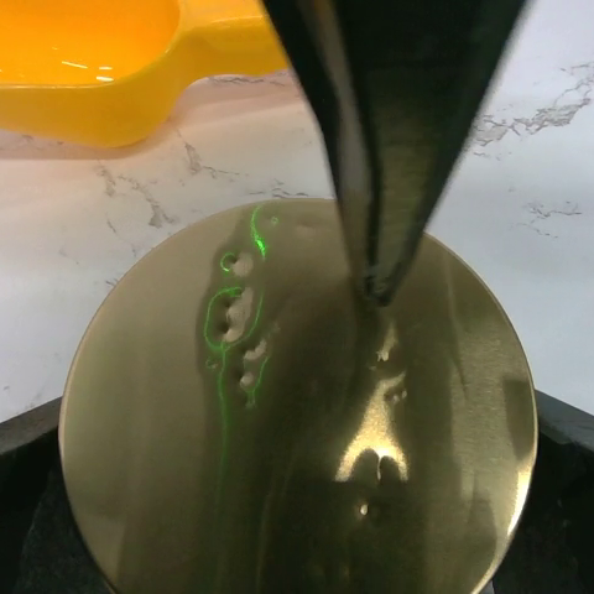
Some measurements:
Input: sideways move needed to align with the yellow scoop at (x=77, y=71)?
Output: 8.9 centimetres left.
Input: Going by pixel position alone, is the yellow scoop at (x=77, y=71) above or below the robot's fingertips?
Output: Above.
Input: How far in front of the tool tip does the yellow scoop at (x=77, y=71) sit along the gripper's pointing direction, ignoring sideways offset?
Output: 10.6 centimetres.
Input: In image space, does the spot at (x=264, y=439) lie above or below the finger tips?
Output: Below.
